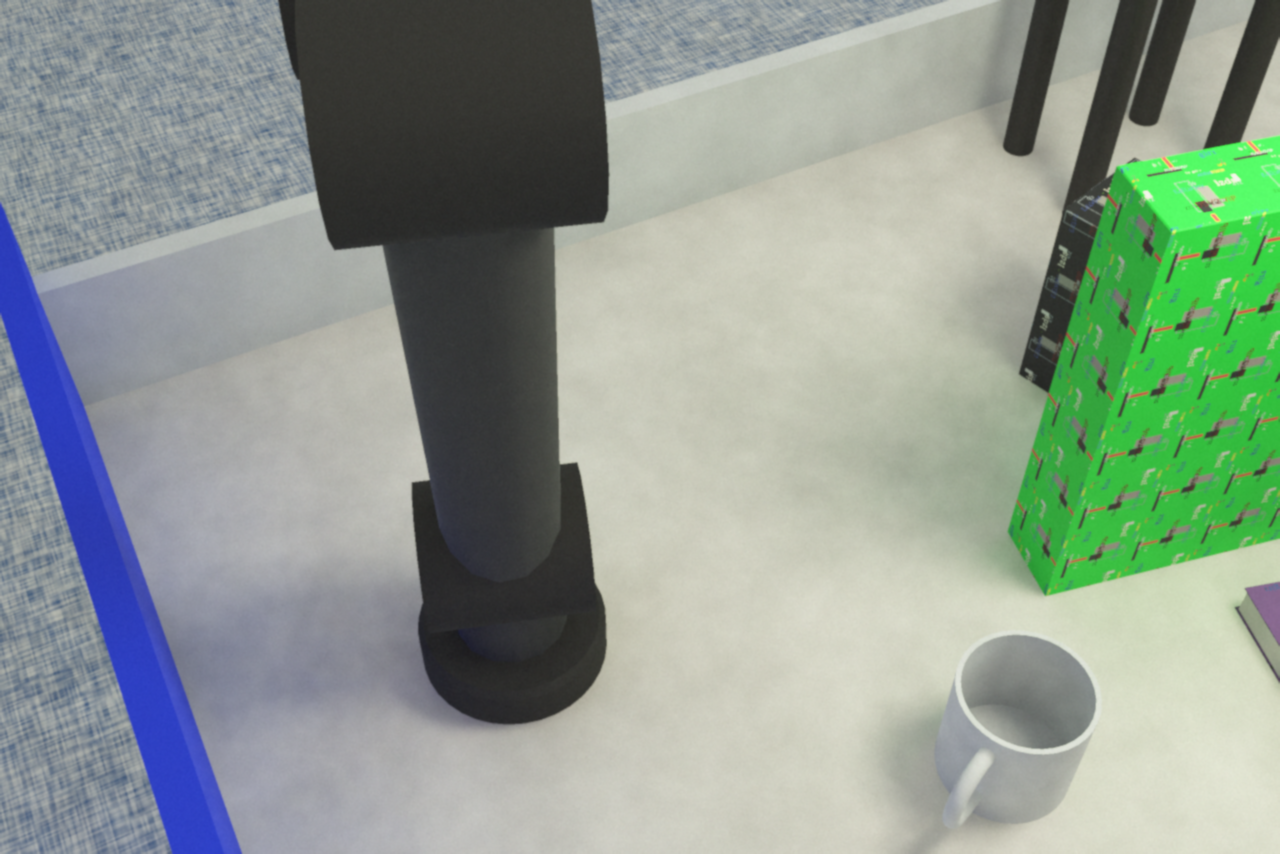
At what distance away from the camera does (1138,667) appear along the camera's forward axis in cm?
91.4

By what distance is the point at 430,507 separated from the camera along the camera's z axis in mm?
811

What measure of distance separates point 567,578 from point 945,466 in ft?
1.12

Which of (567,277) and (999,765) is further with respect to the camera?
(567,277)

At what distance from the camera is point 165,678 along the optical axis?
2.309 feet

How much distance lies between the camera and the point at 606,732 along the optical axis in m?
0.88

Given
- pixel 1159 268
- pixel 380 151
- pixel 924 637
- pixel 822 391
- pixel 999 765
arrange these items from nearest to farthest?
1. pixel 380 151
2. pixel 1159 268
3. pixel 999 765
4. pixel 924 637
5. pixel 822 391

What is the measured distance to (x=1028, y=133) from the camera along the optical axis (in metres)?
1.26

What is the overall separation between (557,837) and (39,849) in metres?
0.92

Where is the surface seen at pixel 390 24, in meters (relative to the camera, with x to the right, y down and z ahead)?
(-0.081, -0.131, 0.469)

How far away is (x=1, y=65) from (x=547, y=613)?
2.11 metres

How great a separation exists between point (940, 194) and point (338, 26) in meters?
0.85

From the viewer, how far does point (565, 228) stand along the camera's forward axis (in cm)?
117.8

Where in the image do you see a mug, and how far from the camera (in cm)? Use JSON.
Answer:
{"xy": [1021, 711], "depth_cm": 88.8}

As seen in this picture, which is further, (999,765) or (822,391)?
(822,391)

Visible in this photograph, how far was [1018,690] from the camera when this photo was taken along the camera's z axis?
876 mm

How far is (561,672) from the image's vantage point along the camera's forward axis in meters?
0.87

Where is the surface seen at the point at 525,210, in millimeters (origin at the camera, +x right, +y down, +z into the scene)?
(-39, -74, 496)
